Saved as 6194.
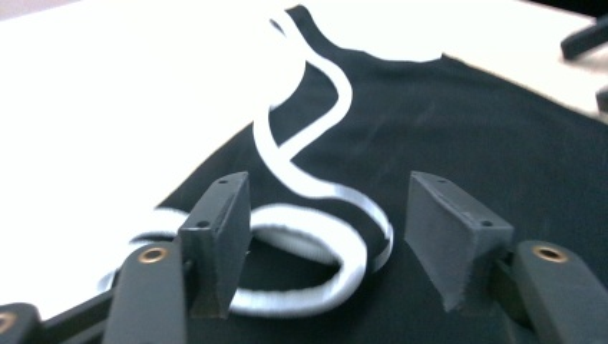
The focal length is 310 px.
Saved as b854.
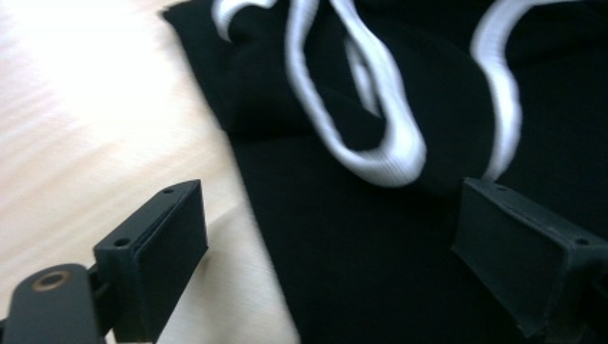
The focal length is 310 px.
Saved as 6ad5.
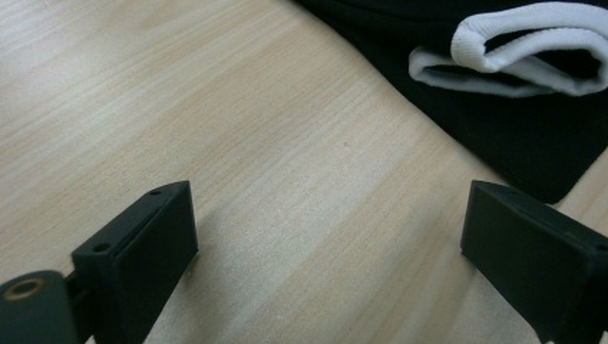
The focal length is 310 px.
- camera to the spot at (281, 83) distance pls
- The range from the camera to the spot at (281, 83) is 0.139 m.
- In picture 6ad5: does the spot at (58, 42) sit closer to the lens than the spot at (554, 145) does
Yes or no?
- no
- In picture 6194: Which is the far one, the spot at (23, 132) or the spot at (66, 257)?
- Of the pair the spot at (23, 132) and the spot at (66, 257), the one farther out is the spot at (23, 132).
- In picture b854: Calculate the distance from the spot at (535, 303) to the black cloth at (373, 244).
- A string stretched from the spot at (535, 303) to the black cloth at (373, 244) would measure 0.039 m.
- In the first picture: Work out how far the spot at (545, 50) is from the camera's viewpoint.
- The depth of the spot at (545, 50) is 0.325 m.
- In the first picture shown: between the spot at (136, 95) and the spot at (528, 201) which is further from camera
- Of the spot at (136, 95) and the spot at (528, 201), the more remote from the camera is the spot at (136, 95).
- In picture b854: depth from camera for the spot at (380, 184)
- The spot at (380, 184) lies at roughly 0.096 m from the camera.
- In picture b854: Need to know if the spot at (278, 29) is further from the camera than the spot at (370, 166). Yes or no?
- yes
